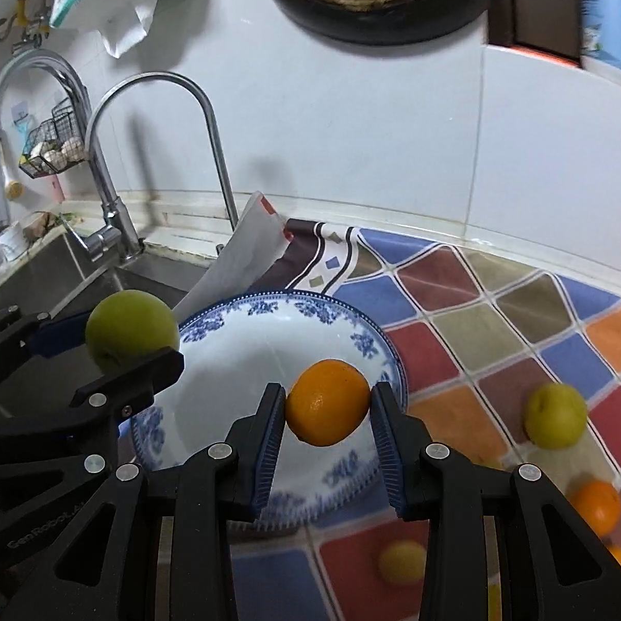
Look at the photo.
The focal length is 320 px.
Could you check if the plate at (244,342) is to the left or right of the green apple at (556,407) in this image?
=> left
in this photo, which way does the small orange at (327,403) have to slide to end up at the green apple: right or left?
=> right
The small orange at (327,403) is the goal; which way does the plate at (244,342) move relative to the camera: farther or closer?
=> closer
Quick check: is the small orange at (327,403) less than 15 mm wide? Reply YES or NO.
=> NO
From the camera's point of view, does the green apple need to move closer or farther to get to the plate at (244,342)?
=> farther
